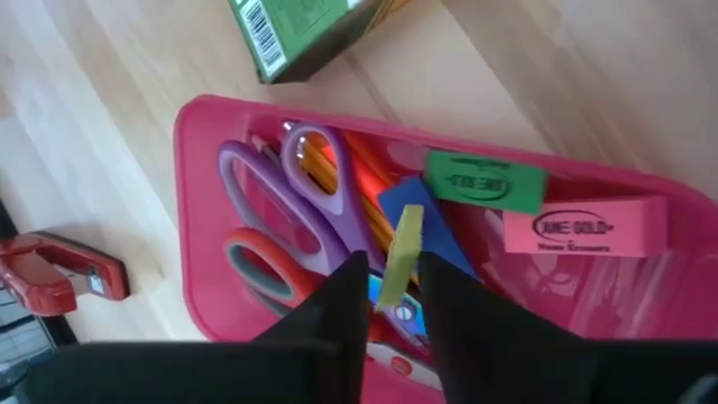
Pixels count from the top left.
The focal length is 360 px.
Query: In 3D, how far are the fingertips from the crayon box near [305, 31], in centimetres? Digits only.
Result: 10.0
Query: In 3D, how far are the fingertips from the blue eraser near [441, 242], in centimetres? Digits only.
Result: 4.2
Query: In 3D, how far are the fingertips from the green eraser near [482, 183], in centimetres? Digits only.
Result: 5.3
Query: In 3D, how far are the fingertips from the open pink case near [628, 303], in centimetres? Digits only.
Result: 8.9
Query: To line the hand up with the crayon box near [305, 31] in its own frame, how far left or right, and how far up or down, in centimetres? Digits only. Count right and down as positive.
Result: (-3.3, -7.1)
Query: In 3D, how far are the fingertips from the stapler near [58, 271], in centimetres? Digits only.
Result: 34.7
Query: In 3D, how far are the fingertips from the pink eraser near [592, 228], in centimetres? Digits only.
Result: 7.2
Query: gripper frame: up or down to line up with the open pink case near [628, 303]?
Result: down
